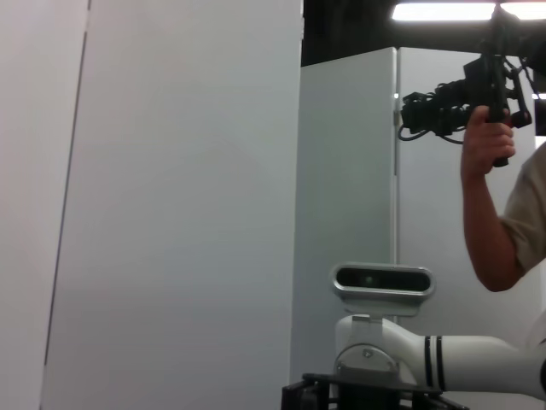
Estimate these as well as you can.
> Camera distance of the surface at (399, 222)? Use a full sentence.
Seen from the camera, the surface at (399, 222) lies at a depth of 1.499 m.
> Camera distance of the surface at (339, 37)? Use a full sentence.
Seen from the camera, the surface at (339, 37) lies at a depth of 5.445 m.
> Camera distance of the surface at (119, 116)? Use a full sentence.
Seen from the camera, the surface at (119, 116) lies at a depth of 0.949 m.
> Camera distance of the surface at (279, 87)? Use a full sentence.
Seen from the camera, the surface at (279, 87) lies at a depth of 0.955 m.
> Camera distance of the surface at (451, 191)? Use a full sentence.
Seen from the camera, the surface at (451, 191) lies at a depth of 1.503 m.
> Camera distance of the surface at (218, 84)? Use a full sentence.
Seen from the camera, the surface at (218, 84) lies at a depth of 0.958 m.
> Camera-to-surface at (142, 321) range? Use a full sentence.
From the viewpoint of this photo, the surface at (142, 321) is 0.884 m away.
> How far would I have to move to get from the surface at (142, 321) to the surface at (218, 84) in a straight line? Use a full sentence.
As the crow flies, the surface at (142, 321) to the surface at (218, 84) is 0.442 m.
